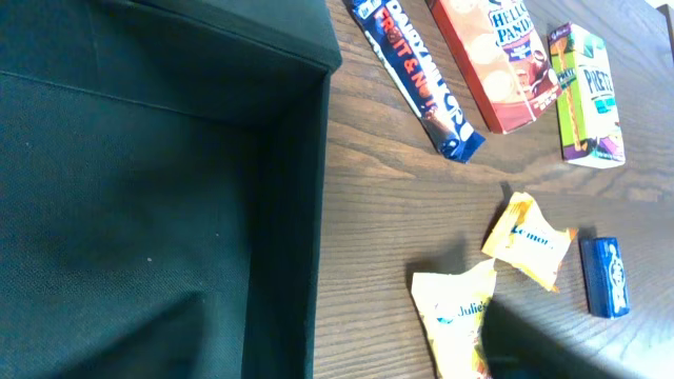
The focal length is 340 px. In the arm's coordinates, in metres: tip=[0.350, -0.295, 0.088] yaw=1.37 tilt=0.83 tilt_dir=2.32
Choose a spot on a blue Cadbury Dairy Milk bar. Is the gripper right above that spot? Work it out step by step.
Blue Cadbury Dairy Milk bar: pixel (382, 19)
Going straight down, the gripper lands at: (292, 298)
Gap right in the picture ≈ 0.076 m
Gap up in the picture ≈ 0.168 m
Picture right, in the arm's axes = (cos(yaw), sin(yaw)) = (cos(1.37), sin(1.37)) = (0.199, 0.980)
Picture up, in the arm's axes = (-sin(yaw), cos(yaw)) = (-0.980, 0.199)
Move = gap right × picture right + gap up × picture up = 0.076 × (0.199, 0.980) + 0.168 × (-0.980, 0.199) = (-0.150, 0.108) m
Goal = tip + move = (0.350, -0.295) + (-0.150, 0.108) = (0.200, -0.187) m
Distance to move = √((-0.150)² + 0.108²) = 0.185 m
Lined up (within 0.02 m)? 0.185 ≥ 0.02, so no
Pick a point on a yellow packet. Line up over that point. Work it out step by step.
Yellow packet: pixel (524, 242)
Going straight down, the gripper lands at: (292, 298)
Gap right in the picture ≈ 0.219 m
Gap up in the picture ≈ 0.026 m
Picture right, in the arm's axes = (cos(yaw), sin(yaw)) = (cos(1.37), sin(1.37)) = (0.199, 0.980)
Picture up, in the arm's axes = (-sin(yaw), cos(yaw)) = (-0.980, 0.199)
Move = gap right × picture right + gap up × picture up = 0.219 × (0.199, 0.980) + 0.026 × (-0.980, 0.199) = (0.018, 0.220) m
Goal = tip + move = (0.350, -0.295) + (0.018, 0.220) = (0.368, -0.075) m
Distance to move = √(0.018² + 0.220²) = 0.221 m
Lined up to begin with (within 0.02 m)? 0.221 ≥ 0.02, so no
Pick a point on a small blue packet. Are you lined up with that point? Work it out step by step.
Small blue packet: pixel (600, 248)
Going straight down, the gripper lands at: (292, 298)
Gap right in the picture ≈ 0.354 m
Gap up in the picture ≈ 0.023 m
Picture right, in the arm's axes = (cos(yaw), sin(yaw)) = (cos(1.37), sin(1.37)) = (0.199, 0.980)
Picture up, in the arm's axes = (-sin(yaw), cos(yaw)) = (-0.980, 0.199)
Move = gap right × picture right + gap up × picture up = 0.354 × (0.199, 0.980) + 0.023 × (-0.980, 0.199) = (0.048, 0.351) m
Goal = tip + move = (0.350, -0.295) + (0.048, 0.351) = (0.398, 0.056) m
Distance to move = √(0.048² + 0.351²) = 0.354 m
Lined up (within 0.02 m)? 0.354 ≥ 0.02, so no
